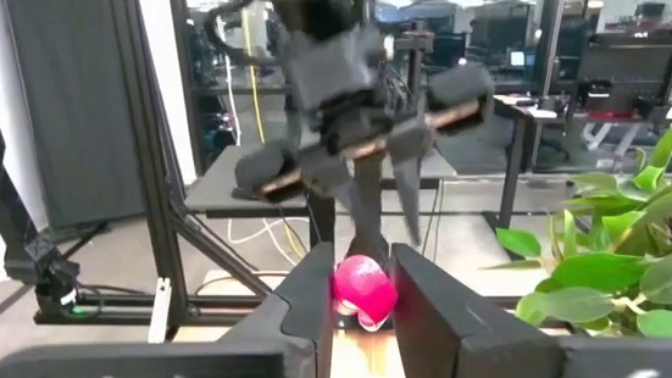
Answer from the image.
Pixel column 94, row 244 has a depth from the camera of two hundred eighty-two centimetres.
The range from the camera to pixel column 61, row 29 is two hundred sixty-one centimetres.
Between pixel column 92, row 68 and pixel column 294, row 320, the object deeper in the scene is pixel column 92, row 68.
